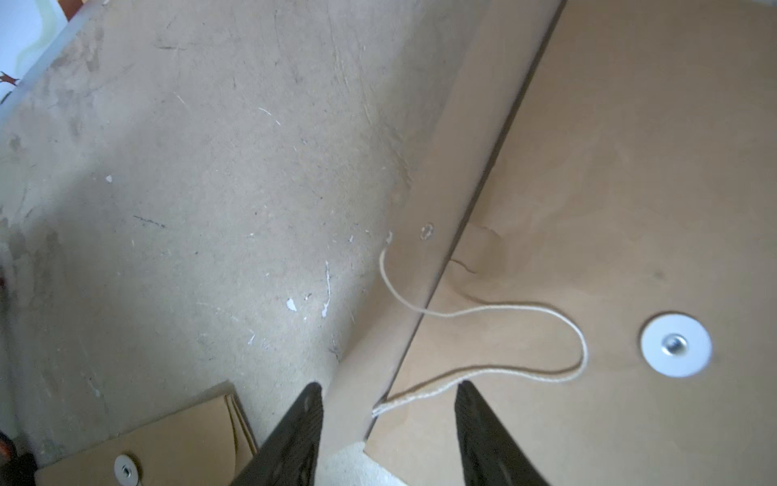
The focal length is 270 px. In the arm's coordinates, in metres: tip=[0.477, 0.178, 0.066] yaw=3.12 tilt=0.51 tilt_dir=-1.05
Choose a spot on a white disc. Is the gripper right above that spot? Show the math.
White disc: at (676, 339)
Going straight down, the gripper lands at: (414, 342)
Error right in the image ≈ 0.111 m
Error up in the image ≈ 0.012 m
Image right, in the arm's axes = (cos(yaw), sin(yaw)) = (cos(3.12), sin(3.12)) = (-1.000, 0.022)
Image up, in the arm's axes = (-sin(yaw), cos(yaw)) = (-0.022, -1.000)
Move = error right · image right + error up · image up = 0.111 · (-1.000, 0.022) + 0.012 · (-0.022, -1.000) = (-0.111, -0.010) m
New position = tip + move = (0.477, 0.178) + (-0.111, -0.010) = (0.366, 0.168) m
Distance to move = √((-0.111)² + (-0.010)²) = 0.111 m
Lined up (within 0.02 m)? 0.111 ≥ 0.02, so no
